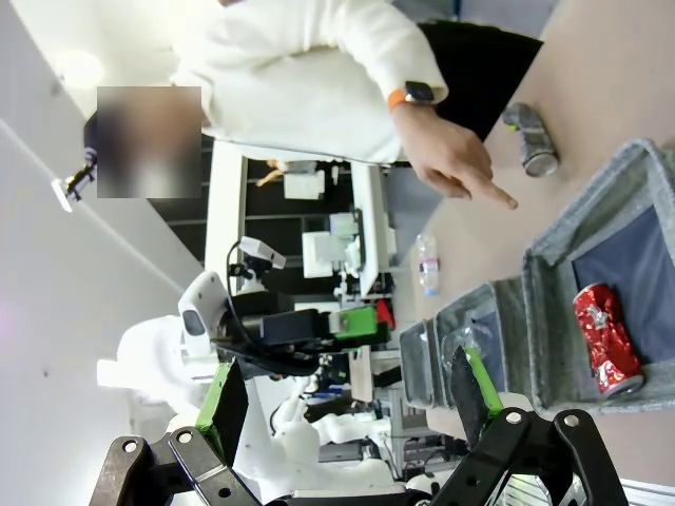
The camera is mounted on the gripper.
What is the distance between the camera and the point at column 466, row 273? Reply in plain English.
The camera's distance to the point at column 466, row 273 comes out to 0.84 metres.
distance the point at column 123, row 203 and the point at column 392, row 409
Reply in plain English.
distance from the point at column 123, row 203 to the point at column 392, row 409 is roughly 2.56 metres
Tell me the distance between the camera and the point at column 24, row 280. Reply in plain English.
The distance between the lens and the point at column 24, row 280 is 1.56 metres.
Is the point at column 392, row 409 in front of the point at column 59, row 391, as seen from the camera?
no
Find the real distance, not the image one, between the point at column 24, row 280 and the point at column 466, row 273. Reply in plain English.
Measured point to point, the point at column 24, row 280 and the point at column 466, row 273 are 2.07 metres apart.
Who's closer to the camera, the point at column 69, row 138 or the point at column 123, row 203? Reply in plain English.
The point at column 69, row 138 and the point at column 123, row 203 differ in depth, and the closer of them is the point at column 69, row 138.
